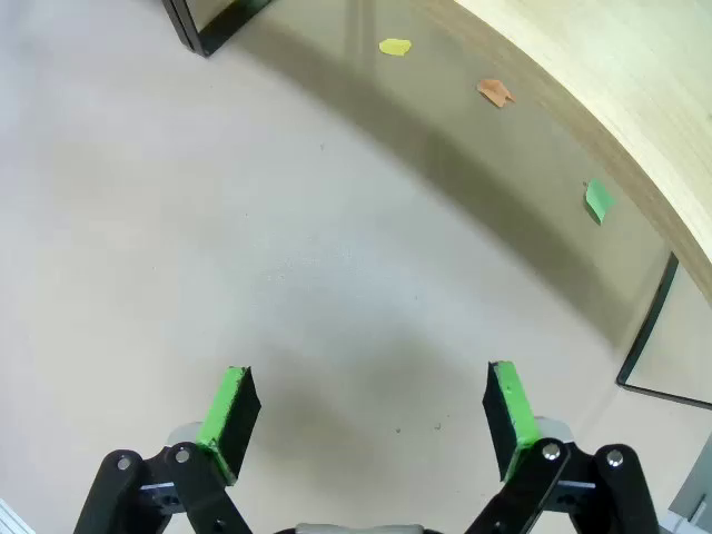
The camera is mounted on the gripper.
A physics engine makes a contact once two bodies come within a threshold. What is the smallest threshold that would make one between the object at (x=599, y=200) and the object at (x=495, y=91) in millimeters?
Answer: Roughly 84 millimetres.
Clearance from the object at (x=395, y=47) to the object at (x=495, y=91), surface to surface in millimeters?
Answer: Roughly 55 millimetres.
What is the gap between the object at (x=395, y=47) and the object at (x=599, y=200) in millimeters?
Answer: Roughly 167 millimetres.
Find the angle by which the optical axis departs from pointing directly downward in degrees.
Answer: Roughly 7°.
